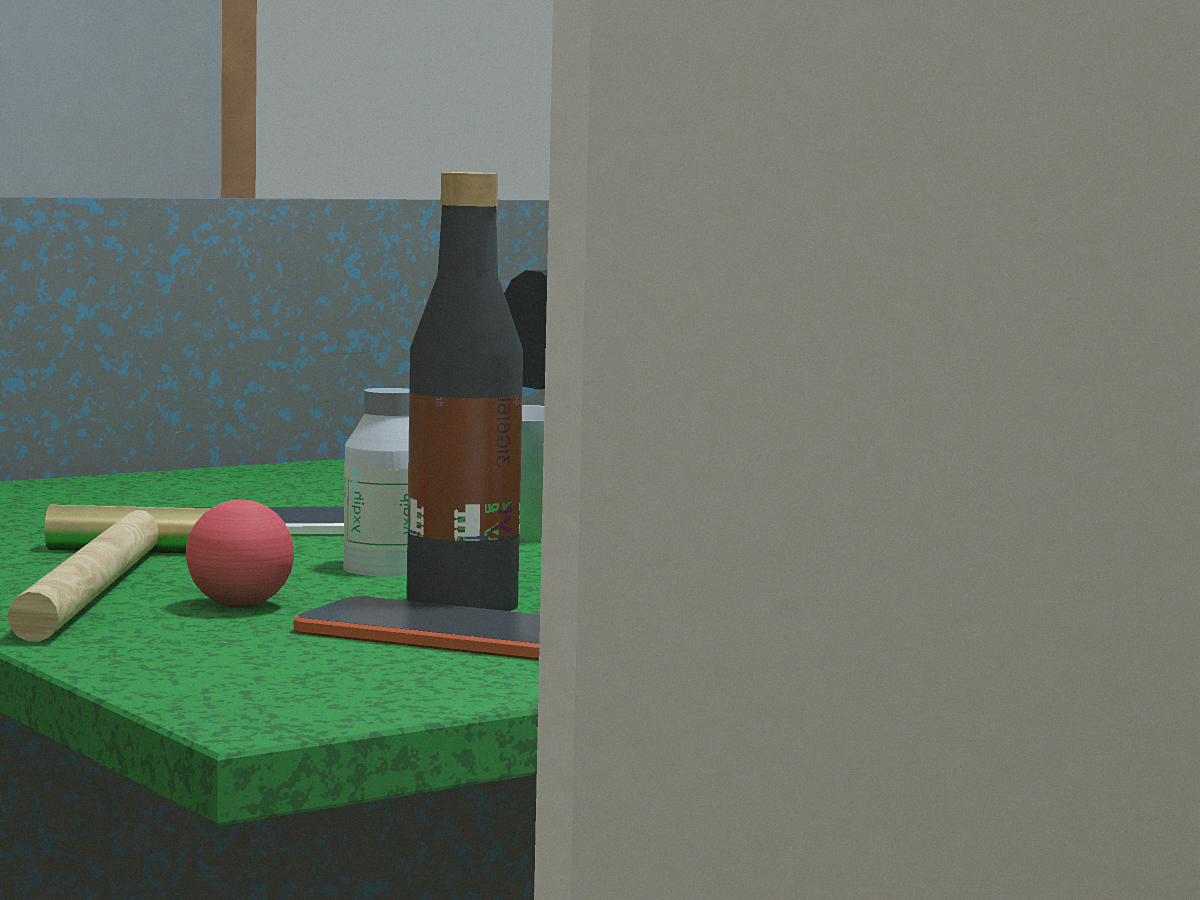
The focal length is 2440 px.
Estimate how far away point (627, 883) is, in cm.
78.5
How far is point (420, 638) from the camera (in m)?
1.202
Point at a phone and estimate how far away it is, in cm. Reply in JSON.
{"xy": [425, 626], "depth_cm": 121.4}
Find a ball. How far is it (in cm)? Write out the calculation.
Position in the image: (240, 553)
Edge pixels: (186, 553), (293, 553)
Span in pixels = 293 - 186 = 107 px
Physical span ≈ 5.5 cm
Depth = focal length * physical span / span in pixels = 2440 * 5.5 / 107 = 125.4 cm
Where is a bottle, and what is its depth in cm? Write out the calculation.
Position in the image: (465, 416)
Edge pixels: (462, 605), (469, 172)
Span in pixels = sqrt((469 - 462)^2 + (605 - 172)^2) = 433 px
Physical span ≈ 22.6 cm
Depth = focal length * physical span / span in pixels = 2440 * 22.6 / 433 = 127.4 cm
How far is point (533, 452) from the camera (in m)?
1.504
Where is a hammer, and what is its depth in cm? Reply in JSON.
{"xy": [95, 558], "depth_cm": 129.5}
